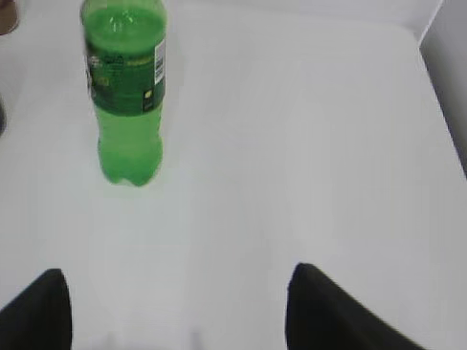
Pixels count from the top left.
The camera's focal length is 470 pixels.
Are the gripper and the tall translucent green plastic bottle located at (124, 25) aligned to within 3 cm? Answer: nope
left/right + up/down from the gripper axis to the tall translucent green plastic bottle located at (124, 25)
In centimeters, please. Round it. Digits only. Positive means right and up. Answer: -3, 5
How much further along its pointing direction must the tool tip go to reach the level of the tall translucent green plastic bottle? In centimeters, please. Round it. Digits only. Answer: 25
